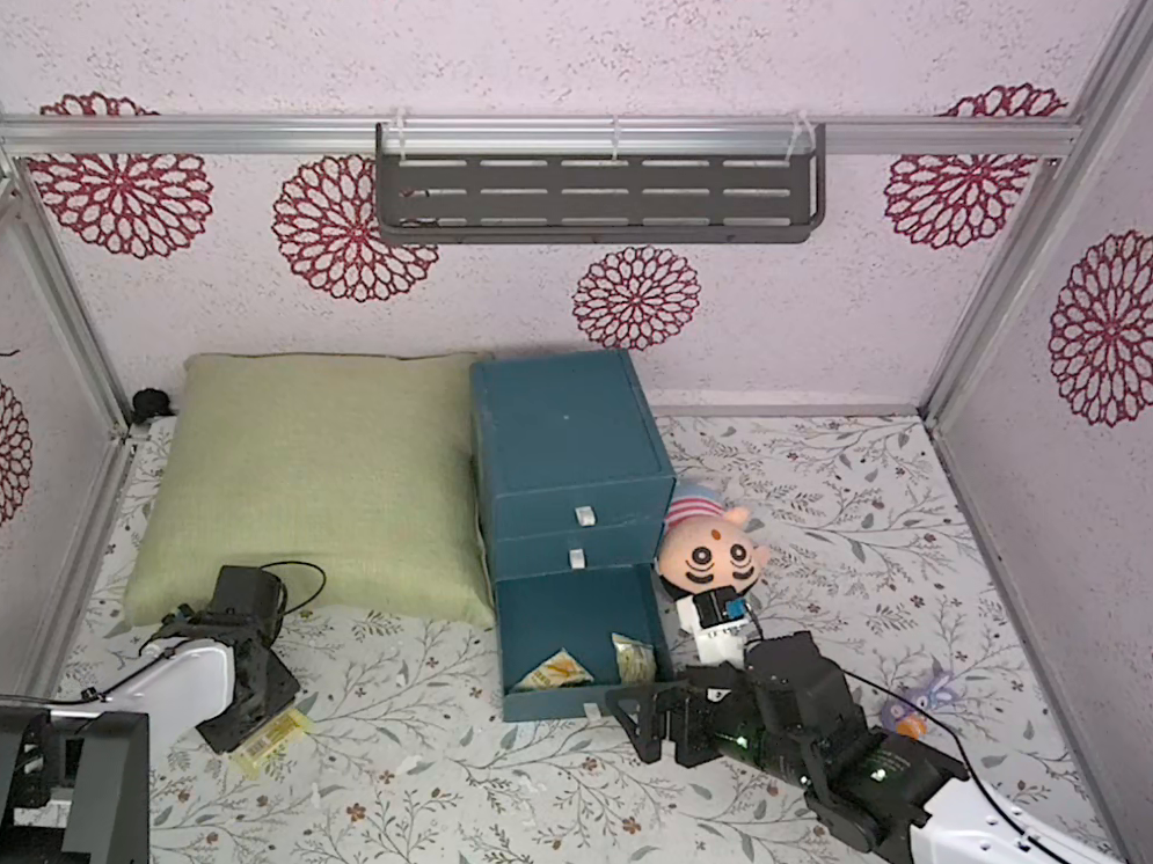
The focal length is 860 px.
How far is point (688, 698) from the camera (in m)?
0.715
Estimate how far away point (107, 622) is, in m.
1.020
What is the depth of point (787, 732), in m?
0.641
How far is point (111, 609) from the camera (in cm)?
103.3
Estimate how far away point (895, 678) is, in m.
0.977
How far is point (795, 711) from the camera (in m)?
0.629
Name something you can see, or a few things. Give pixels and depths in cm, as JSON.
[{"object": "teal drawer cabinet", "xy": [574, 459], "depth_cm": 89.4}]
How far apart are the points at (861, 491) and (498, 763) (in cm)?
61.7
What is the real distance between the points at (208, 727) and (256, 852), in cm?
13.5
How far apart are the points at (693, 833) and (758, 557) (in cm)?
31.9
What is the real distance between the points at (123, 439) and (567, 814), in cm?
82.5
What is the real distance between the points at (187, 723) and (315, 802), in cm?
33.0
